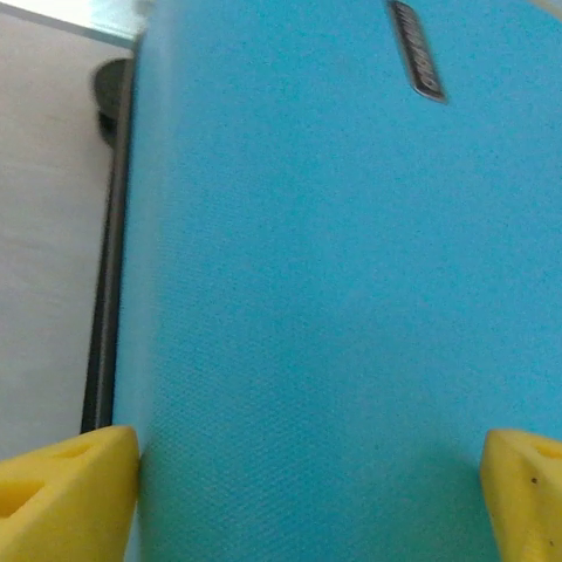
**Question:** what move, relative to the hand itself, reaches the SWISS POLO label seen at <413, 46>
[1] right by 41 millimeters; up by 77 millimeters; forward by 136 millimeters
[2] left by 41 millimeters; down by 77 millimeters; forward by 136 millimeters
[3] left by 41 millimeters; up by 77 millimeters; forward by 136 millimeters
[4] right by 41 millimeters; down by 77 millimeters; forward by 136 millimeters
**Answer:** 1

